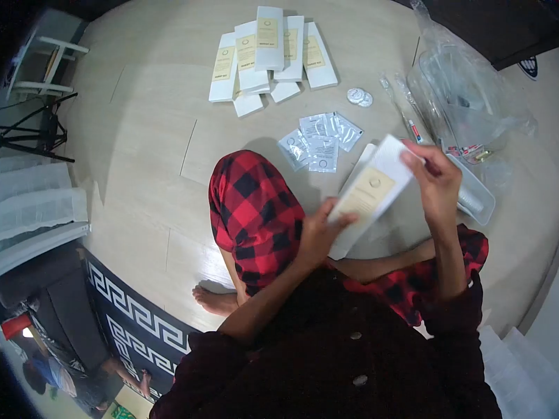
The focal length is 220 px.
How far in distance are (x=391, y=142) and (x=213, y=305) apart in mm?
522

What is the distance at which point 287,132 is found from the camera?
1.485ft

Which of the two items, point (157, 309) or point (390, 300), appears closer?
point (390, 300)

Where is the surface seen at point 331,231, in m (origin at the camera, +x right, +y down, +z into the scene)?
(0.075, 0.032, 0.306)

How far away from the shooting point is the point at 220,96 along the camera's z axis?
1.402 ft

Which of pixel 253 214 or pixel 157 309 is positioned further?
pixel 157 309

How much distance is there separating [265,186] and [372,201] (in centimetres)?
19.2

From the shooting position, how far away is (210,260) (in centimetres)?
54.6

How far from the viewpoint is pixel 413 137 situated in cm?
40.1

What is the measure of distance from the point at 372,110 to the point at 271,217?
330 millimetres

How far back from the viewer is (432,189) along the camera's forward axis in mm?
206

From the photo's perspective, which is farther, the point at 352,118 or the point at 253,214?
the point at 352,118

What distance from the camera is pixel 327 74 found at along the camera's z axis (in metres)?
0.400

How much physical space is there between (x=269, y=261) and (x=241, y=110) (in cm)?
33.1

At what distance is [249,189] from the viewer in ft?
1.271

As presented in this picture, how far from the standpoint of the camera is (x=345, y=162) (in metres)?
0.445

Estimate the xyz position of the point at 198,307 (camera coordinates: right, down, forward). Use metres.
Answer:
(-0.262, 0.304, 0.591)

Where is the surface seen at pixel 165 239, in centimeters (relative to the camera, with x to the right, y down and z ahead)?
(-33.5, 8.6, 56.1)

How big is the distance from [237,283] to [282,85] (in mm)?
460

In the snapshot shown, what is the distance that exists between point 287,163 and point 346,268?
10.66 inches

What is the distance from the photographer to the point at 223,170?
0.386 meters
